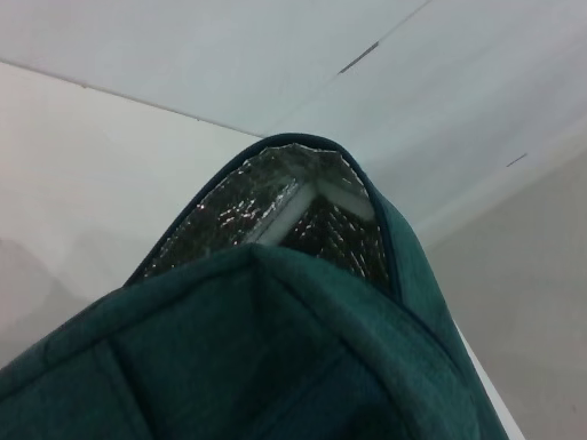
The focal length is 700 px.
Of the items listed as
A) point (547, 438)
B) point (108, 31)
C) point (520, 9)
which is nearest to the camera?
point (108, 31)

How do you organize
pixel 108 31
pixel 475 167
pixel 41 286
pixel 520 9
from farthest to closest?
pixel 475 167 > pixel 520 9 > pixel 108 31 > pixel 41 286

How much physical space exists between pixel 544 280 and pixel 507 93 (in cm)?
71.4

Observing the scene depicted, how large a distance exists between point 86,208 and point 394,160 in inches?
23.53

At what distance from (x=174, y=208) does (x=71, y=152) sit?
0.280ft

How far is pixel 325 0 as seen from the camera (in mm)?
524

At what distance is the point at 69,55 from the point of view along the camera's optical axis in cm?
44.4

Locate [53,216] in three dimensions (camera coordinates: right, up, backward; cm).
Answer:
(-13.2, 0.2, -38.5)

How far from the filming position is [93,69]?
18.45 inches

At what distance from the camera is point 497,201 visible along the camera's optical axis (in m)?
1.53

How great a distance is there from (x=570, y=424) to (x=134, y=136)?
128.3 cm

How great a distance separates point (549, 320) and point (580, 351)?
3.36 inches

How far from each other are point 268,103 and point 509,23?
0.28 meters

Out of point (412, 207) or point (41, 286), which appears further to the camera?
point (412, 207)

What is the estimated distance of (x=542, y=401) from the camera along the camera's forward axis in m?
1.49

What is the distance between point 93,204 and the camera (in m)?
0.42

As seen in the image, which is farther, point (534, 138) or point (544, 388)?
point (544, 388)

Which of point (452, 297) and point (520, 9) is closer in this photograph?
point (520, 9)

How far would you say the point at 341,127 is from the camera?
75.6 centimetres

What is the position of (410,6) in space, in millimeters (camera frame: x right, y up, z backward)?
(98, 181, -592)

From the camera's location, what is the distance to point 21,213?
0.37m

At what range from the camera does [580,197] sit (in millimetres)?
1481

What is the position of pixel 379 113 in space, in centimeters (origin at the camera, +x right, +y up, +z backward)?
(9.5, 11.8, -77.4)
